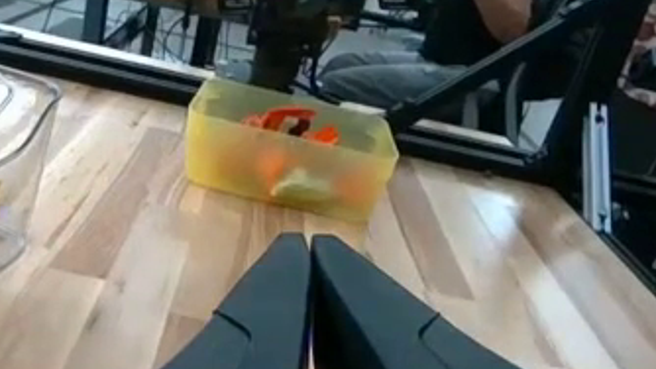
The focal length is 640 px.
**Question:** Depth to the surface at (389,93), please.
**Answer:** 89.7 in

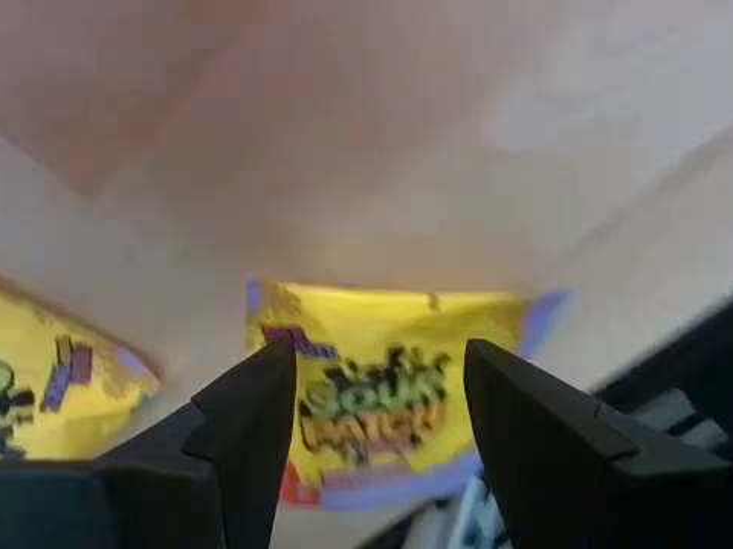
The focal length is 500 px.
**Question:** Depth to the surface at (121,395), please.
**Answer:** 4.7 in

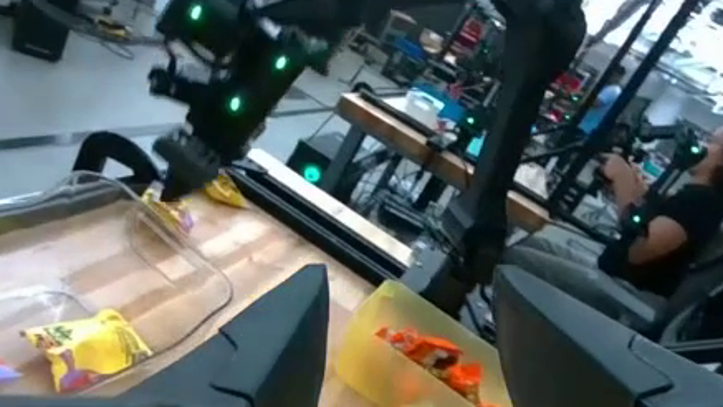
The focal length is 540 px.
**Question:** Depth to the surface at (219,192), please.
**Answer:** 28.2 in

